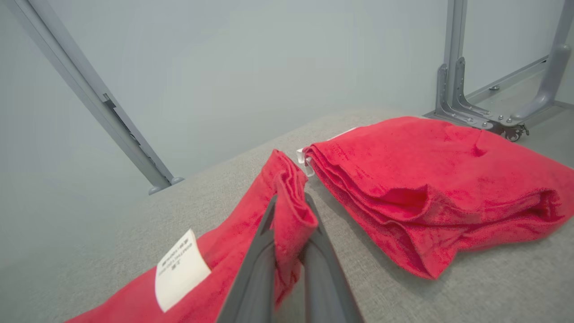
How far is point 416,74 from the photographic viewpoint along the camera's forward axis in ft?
2.44

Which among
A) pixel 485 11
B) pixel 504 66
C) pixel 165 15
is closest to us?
pixel 165 15

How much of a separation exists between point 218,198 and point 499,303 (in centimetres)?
24.8

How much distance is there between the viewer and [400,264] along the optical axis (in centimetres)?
12.4

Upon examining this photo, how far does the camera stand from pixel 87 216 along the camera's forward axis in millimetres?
612

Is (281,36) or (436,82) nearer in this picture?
(281,36)

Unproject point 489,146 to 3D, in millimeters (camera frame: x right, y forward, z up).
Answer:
(165, 175, 27)

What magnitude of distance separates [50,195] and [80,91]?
11.59 inches

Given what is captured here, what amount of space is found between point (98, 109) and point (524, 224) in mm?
730

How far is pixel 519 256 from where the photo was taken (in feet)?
0.42

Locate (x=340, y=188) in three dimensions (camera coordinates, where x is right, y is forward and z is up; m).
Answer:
(0.041, 0.170, -0.007)

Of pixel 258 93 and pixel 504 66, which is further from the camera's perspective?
pixel 504 66

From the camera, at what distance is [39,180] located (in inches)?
20.92

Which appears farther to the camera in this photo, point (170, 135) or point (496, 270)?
point (170, 135)

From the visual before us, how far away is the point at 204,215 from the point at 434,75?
0.91 m

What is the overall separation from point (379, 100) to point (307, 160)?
26.38 inches

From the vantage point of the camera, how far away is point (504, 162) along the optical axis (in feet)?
0.46

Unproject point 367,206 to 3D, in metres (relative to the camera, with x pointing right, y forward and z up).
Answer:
(0.053, 0.145, -0.018)

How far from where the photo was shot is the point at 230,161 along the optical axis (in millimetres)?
346

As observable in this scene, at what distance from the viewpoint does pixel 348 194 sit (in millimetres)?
165

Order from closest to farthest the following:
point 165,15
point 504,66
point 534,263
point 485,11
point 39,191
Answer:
point 534,263 < point 165,15 < point 39,191 < point 485,11 < point 504,66

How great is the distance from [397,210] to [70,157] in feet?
2.40

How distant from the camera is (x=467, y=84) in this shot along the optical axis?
810mm
